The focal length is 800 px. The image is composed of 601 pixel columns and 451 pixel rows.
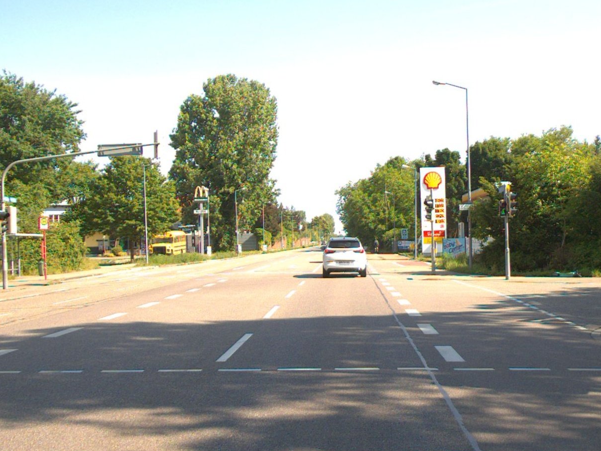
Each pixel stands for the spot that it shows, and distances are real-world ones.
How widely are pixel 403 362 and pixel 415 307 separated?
794 centimetres

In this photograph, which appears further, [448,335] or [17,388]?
[448,335]

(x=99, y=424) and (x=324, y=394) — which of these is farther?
(x=324, y=394)

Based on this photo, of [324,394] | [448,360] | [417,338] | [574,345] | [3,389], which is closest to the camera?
[324,394]

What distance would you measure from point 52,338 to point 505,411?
342 inches

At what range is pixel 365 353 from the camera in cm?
1094

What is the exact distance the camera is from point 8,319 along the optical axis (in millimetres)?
18468

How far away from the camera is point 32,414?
7606 mm

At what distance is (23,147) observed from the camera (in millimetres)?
60569

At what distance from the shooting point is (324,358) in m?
10.6

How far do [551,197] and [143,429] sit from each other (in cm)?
3131

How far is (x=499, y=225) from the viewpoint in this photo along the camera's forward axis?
3584 centimetres

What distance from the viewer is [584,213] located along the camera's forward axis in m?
34.0

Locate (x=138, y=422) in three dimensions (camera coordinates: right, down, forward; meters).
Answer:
(-1.40, 1.63, 7.09)

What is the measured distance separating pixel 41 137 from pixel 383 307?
1945 inches

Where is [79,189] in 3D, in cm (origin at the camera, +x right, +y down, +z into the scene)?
(-2076, -321, 7818)

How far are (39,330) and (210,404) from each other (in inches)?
337

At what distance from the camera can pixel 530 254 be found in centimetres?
3527

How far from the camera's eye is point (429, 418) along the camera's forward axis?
7.04m

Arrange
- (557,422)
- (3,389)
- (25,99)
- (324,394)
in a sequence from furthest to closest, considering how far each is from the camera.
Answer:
(25,99) > (3,389) > (324,394) > (557,422)

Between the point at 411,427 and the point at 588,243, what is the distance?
92.9ft

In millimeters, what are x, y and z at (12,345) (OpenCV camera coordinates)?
(-4421, 1771, 12854)

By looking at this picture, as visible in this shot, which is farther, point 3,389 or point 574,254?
point 574,254
